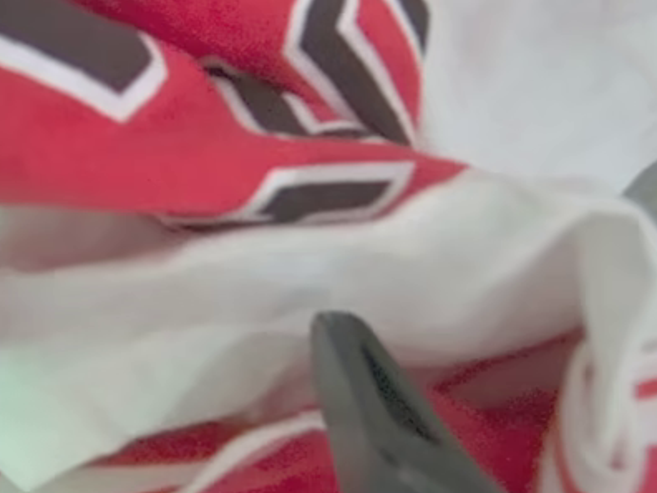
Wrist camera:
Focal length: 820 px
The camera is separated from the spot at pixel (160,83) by 0.097 m.
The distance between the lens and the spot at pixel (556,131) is 0.204 m.
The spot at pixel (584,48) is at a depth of 0.202 m.
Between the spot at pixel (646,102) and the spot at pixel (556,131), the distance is 0.027 m.
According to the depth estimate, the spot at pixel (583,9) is 0.198 m from the camera.
